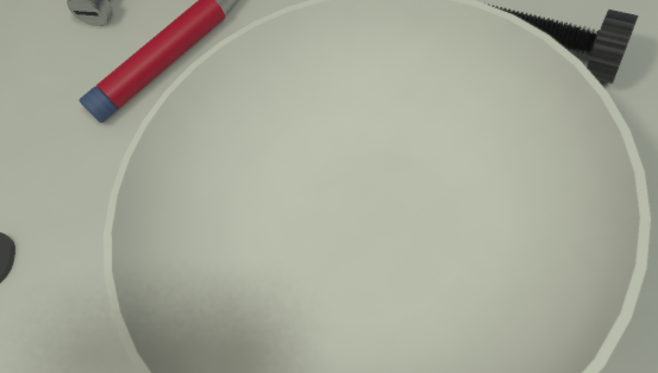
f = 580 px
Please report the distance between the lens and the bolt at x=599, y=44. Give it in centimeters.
About 24 centimeters.
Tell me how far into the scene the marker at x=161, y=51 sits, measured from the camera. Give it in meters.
About 0.29 meters.
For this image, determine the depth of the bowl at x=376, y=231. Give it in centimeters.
About 24 centimeters.
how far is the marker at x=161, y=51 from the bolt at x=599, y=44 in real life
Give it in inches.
About 8 inches.
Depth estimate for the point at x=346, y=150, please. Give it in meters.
About 0.26 meters.
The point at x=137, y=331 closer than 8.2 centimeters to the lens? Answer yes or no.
No.
